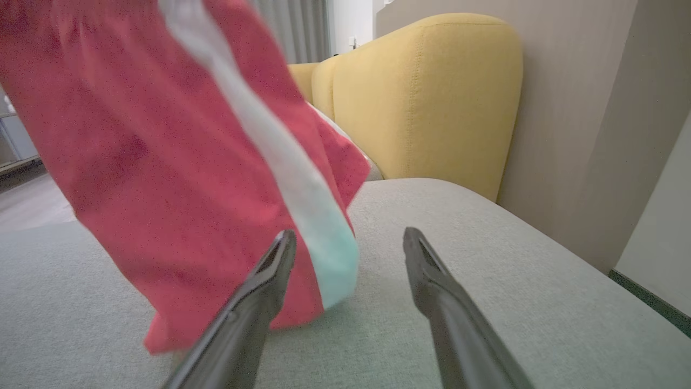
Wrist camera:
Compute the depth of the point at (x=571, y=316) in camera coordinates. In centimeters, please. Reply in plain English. It's roughly 22.6 cm from the lens.
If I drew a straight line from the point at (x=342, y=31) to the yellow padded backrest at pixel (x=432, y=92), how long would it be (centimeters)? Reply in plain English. Looks like 239.7 cm.
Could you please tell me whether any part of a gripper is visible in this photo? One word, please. Yes
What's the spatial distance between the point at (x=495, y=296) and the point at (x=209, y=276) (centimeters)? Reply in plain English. It's about 24.5 cm.
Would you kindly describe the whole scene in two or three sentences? A red piece of fabric with a pale stripe hangs at the left, above a grey upholstered surface with a yellow padded backrest behind it. Two dark gripper fingers reach in from the bottom edge. A beige wall or panel stands on the right, and a grey curtain is visible in the background.
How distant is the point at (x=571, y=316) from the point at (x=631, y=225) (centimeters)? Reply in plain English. I get 68.3 cm.
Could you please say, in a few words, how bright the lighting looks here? Bright, soft and fairly even
